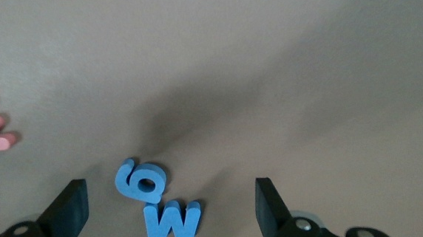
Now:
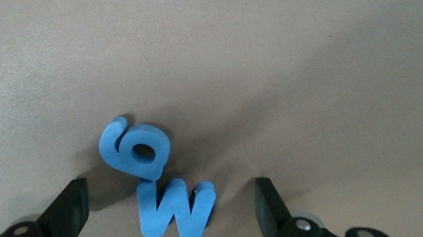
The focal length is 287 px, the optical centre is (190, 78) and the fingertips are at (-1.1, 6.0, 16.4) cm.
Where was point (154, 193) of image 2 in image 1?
[156, 212]
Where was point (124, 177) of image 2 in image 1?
[134, 202]
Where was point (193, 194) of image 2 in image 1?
[184, 211]
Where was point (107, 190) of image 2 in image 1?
[122, 211]
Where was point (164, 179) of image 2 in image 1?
[163, 202]
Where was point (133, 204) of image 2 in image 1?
[141, 221]
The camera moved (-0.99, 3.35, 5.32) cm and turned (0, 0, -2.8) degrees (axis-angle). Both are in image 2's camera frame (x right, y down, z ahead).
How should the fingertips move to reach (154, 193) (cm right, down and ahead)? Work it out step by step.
In image 1: (156, 212)
Lens distortion: small, but the point shifts too little to triangulate reliably
Estimated depth ≈ 13.9 cm
Right of the camera = (x − centre x) × depth / focal length = (154 − 190) × 13.9 / 287 = -1.7 cm
Down from the camera = (y − centre y) × depth / focal length = (193 − 78) × 13.9 / 287 = 5.6 cm
From the fingertips = (right, down, depth) − fingertips = (-1.7, 5.6, 13.9) − (-1.1, 6.0, 16.4) = (-0.6, -0.4, -2.5) cm
Between the fingers? yes
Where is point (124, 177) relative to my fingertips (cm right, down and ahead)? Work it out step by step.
In image 1: (134, 202)
Lens distortion: small
With the camera's turn undone = (134, 202) rotated by (0, 0, 2.8) degrees = (128, 199)
Parallax in y = 199 − 177 = 22 px
Pixels from centre = 199 − 78 = 121 px
Depth = (focal length × move down − pixels from centre × move ahead) / parallax = (287 × 3.35 − 121 × 5.32) / 22 = (961.45 − 643.72) / 22 = 317.73 / 22 = 14.4 cm
Right of the camera = (x − centre x) × depth / focal length = (124 − 190) × 14.4 / 287 = -3.3 cm
Down from the camera = (y − centre y) × depth / focal length = (177 − 78) × 14.4 / 287 = 5.0 cm
From the fingertips = (right, down, depth) − fingertips = (-3.3, 5.0, 14.4) − (-1.1, 6.0, 16.4) = (-2.2, -1.0, -2.0) cm
Between the fingers? maybe
